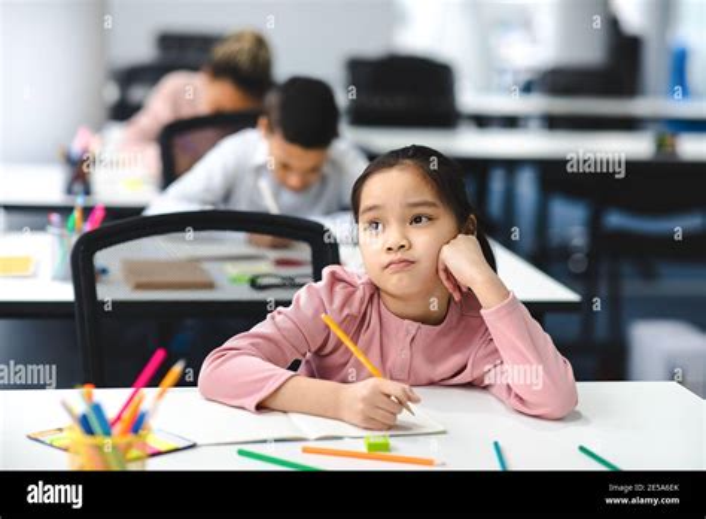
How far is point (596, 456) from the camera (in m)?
1.387
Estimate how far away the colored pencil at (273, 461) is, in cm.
132.0
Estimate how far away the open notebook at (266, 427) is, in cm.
146.0
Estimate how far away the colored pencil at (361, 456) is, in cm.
135.7
